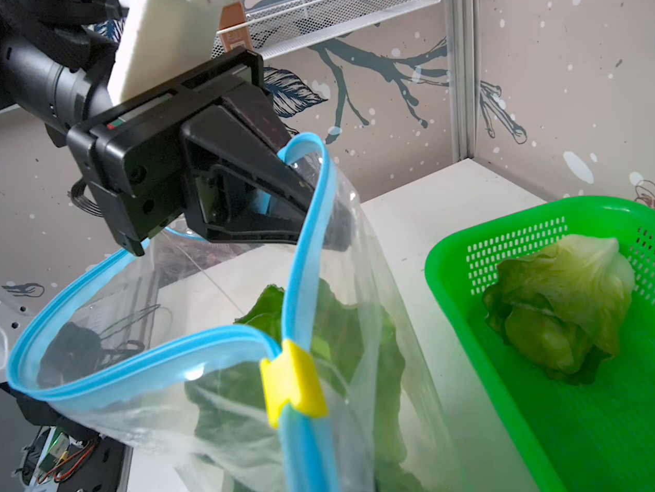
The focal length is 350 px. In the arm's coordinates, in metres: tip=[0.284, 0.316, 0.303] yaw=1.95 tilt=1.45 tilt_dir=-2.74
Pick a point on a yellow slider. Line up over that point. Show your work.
Yellow slider: pixel (294, 390)
Going straight down, the gripper lands at: (333, 427)
Error right in the picture: about -0.002 m
Error up in the picture: about -0.008 m, ignoring height (the point only appears above the landing spot because of the viewpoint)
Picture right, in the arm's axes = (cos(yaw), sin(yaw)) = (cos(1.95), sin(1.95)) = (-0.370, 0.929)
Picture up, in the arm's axes = (-sin(yaw), cos(yaw)) = (-0.929, -0.370)
Move = error right * picture right + error up * picture up = -0.002 * (-0.370, 0.929) + (-0.008) * (-0.929, -0.370) = (0.008, 0.001) m
Goal = tip + move = (0.284, 0.316) + (0.008, 0.001) = (0.292, 0.317) m
Length of the move = sqrt(0.008^2 + 0.001^2) = 0.008 m
Lined up before moving (within 0.02 m)? 0.008 < 0.02, so yes
